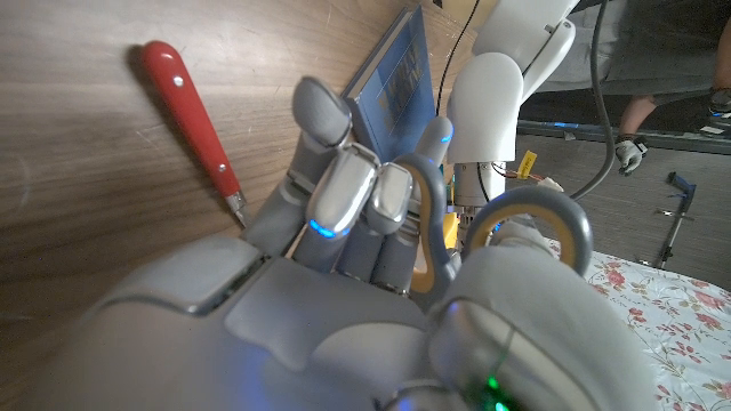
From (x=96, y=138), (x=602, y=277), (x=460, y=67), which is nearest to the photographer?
(x=96, y=138)

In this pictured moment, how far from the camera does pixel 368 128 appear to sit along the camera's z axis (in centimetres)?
27.8

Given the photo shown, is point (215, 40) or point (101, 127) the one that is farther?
point (215, 40)

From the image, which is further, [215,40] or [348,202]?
[215,40]

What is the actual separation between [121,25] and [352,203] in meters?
0.150

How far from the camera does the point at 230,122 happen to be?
0.584 feet

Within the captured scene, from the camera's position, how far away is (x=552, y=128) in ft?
5.717

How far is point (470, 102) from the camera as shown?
0.261 m

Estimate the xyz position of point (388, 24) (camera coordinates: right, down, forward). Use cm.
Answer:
(2.2, -20.8, 30.1)

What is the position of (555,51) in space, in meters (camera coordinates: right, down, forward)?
(0.183, -0.148, 0.250)

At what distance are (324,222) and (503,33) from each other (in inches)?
11.53

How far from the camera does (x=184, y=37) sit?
0.146 m

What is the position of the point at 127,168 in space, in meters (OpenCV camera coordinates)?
(-0.133, -0.023, 0.139)

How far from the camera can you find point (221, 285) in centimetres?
6.3

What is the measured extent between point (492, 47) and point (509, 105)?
6.4 centimetres

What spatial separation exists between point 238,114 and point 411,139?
0.819 ft

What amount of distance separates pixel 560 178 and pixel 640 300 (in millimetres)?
1108

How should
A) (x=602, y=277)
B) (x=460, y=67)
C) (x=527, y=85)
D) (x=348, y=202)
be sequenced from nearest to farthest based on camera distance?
(x=348, y=202)
(x=527, y=85)
(x=460, y=67)
(x=602, y=277)

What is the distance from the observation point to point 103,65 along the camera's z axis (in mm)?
123

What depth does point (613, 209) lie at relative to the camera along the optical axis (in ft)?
5.313

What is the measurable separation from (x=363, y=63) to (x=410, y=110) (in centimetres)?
9.6

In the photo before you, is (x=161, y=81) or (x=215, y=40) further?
(x=215, y=40)

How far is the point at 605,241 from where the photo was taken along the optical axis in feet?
5.464
